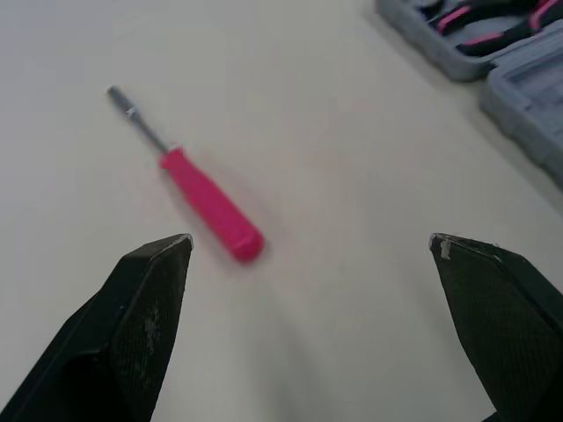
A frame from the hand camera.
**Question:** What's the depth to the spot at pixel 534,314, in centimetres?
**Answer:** 6.1 cm

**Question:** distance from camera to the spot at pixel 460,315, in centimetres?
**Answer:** 8.6 cm

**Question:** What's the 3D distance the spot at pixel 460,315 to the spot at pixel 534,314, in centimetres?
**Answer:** 2.6 cm

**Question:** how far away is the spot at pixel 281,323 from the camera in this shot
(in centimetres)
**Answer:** 17.4 cm

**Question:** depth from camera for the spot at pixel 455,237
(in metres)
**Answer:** 0.093 m

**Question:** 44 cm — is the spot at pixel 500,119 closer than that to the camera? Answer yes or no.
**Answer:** yes

